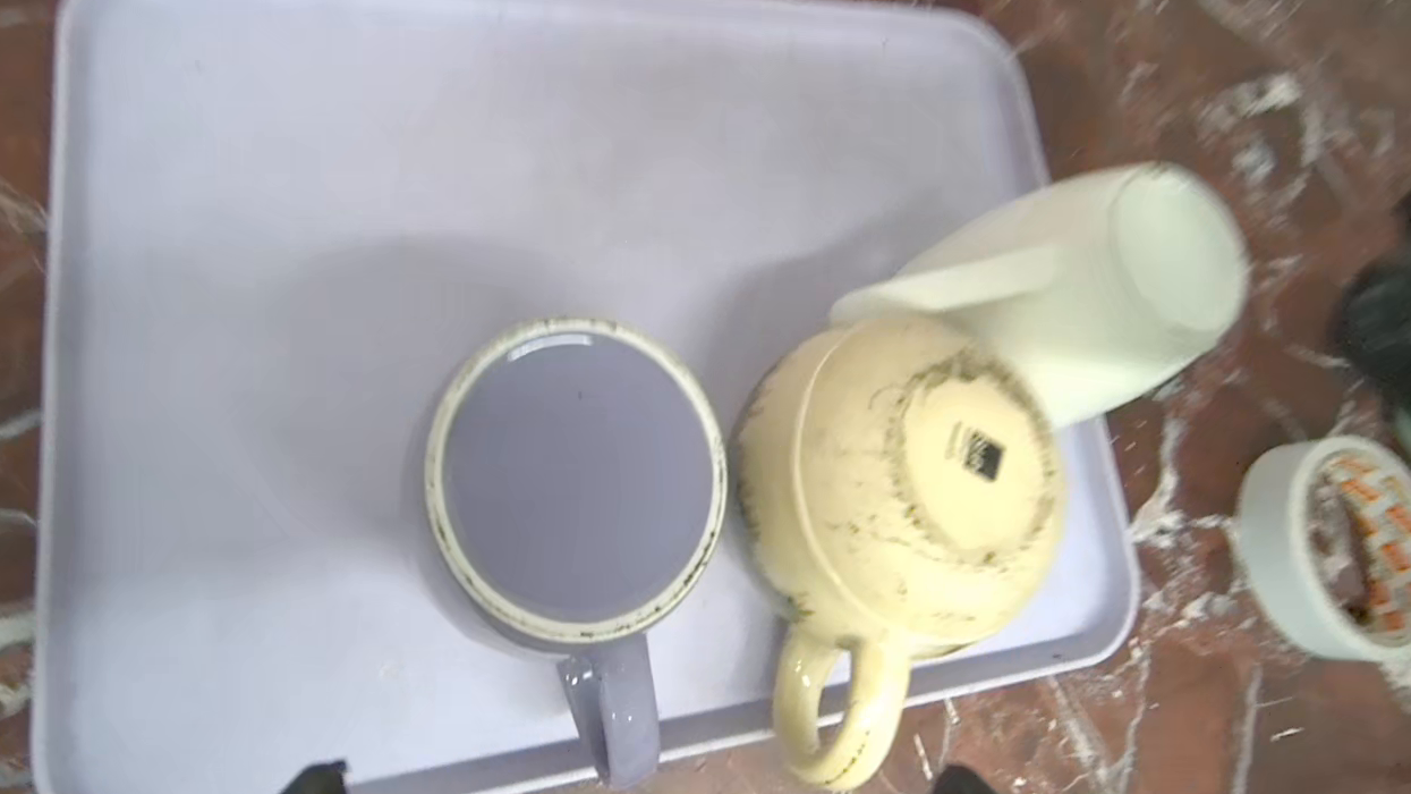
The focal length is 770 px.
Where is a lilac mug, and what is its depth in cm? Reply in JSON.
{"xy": [577, 486], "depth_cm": 18.5}
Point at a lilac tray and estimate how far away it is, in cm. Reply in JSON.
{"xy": [507, 151], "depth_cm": 28.9}
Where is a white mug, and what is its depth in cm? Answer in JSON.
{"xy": [1085, 293], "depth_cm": 23.2}
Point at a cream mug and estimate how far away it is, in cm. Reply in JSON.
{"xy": [900, 491], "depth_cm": 20.4}
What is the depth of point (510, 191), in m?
0.286
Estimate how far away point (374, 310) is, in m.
0.263
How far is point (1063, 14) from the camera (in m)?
0.397
